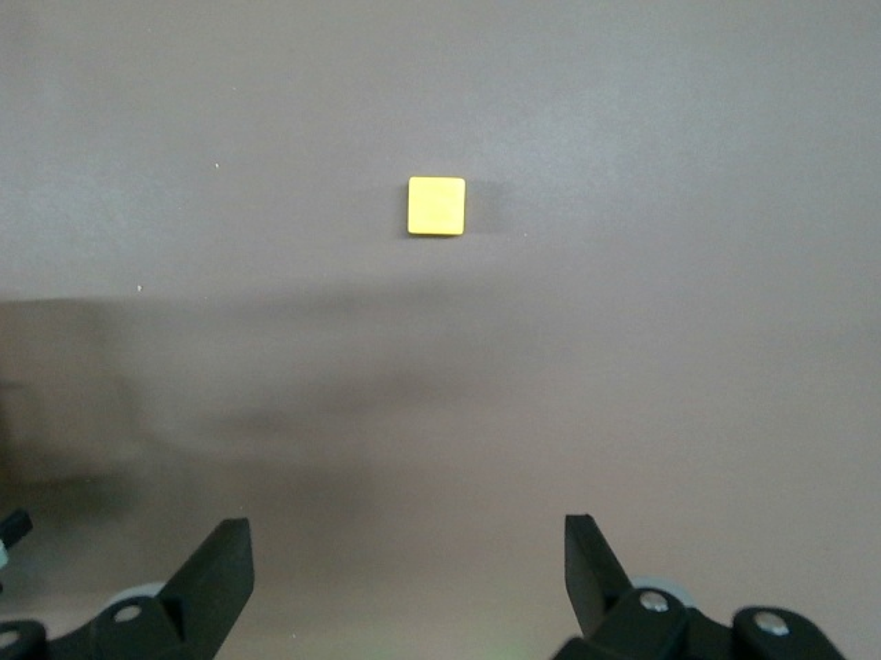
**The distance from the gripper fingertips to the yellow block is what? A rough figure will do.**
Roughly 0.36 m.

